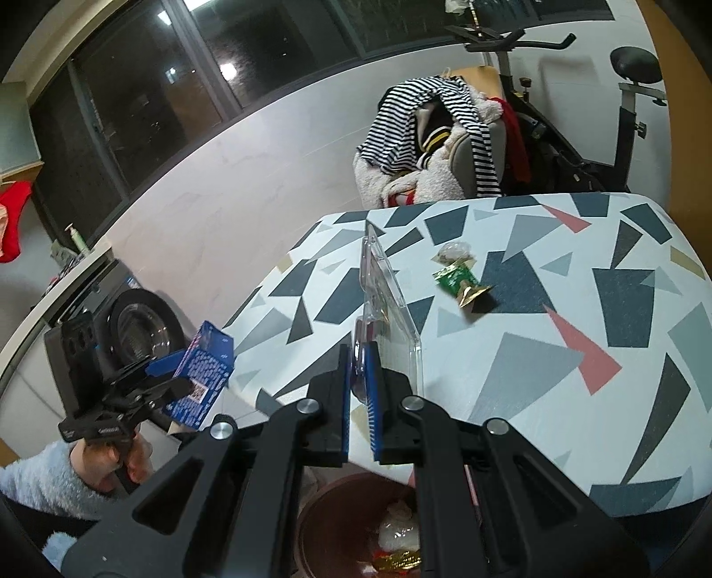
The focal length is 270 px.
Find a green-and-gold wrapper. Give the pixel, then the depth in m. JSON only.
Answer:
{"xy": [461, 282], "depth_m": 0.356}

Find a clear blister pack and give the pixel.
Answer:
[385,307]

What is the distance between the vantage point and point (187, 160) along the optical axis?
3.212 ft

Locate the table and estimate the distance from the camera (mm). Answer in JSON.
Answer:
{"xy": [556, 356], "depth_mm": 235}

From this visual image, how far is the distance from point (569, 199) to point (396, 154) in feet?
2.131

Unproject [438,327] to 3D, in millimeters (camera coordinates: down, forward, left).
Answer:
(56, 351, -110)

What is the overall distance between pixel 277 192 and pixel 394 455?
4.135ft

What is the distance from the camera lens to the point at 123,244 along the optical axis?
103.5 centimetres

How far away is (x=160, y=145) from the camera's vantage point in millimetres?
996

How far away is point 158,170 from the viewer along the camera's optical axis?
1.044 meters

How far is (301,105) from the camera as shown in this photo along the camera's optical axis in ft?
3.301

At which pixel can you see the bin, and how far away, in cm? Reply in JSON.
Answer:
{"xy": [338, 511], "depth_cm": 38.8}

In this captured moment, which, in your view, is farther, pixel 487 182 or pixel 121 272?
pixel 121 272

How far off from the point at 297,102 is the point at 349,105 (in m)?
0.237

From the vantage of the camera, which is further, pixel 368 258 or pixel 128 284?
pixel 128 284

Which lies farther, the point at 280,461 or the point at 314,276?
the point at 314,276

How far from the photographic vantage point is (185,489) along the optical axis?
4.6 centimetres

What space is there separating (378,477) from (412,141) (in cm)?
95.6

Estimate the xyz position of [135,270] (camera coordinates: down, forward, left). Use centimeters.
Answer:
(-8.0, 111.5, 118.4)

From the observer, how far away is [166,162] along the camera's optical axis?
1.051 m

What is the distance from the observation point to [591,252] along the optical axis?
30.6cm
